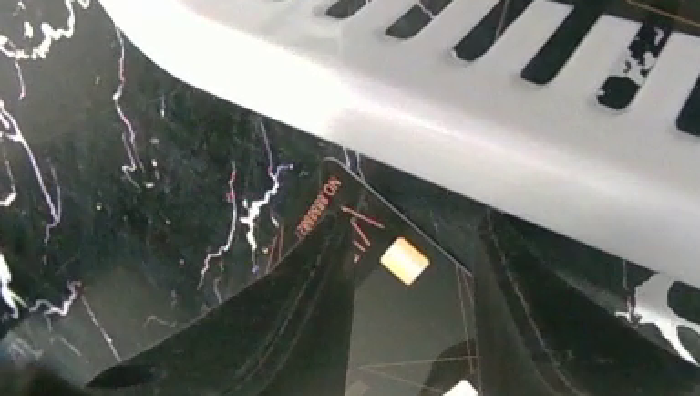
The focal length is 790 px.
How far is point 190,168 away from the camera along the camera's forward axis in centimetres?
19.6

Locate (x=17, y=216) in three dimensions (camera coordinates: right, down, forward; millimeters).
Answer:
(-106, 5, 266)

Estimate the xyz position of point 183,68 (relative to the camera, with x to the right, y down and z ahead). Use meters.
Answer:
(-0.022, -0.018, 0.108)

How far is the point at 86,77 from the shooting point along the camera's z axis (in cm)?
19.9

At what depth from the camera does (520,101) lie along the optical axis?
3.53 inches

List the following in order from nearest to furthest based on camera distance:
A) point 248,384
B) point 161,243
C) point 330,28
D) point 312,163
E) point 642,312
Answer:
1. point 248,384
2. point 330,28
3. point 642,312
4. point 312,163
5. point 161,243

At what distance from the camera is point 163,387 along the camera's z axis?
0.067m

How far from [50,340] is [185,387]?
0.867 feet

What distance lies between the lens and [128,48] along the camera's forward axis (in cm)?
18.3

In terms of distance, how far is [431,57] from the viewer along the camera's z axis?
0.097 metres

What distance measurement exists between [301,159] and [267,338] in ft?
0.283

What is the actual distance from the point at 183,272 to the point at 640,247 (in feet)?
0.540

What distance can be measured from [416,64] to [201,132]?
0.099 metres

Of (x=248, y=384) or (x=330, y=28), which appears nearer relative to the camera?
(x=248, y=384)

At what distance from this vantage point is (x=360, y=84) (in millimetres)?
94

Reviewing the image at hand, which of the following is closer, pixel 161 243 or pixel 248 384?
pixel 248 384

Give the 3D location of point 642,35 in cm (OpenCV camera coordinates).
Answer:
(3.8, -2.1, 9.9)

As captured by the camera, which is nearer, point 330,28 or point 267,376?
point 267,376

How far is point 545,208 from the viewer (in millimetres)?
86

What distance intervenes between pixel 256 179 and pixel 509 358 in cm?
10.6

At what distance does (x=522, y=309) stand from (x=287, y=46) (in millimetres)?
43

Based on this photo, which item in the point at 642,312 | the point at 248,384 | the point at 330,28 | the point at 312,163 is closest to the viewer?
the point at 248,384

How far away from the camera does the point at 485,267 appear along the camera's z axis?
11.6cm
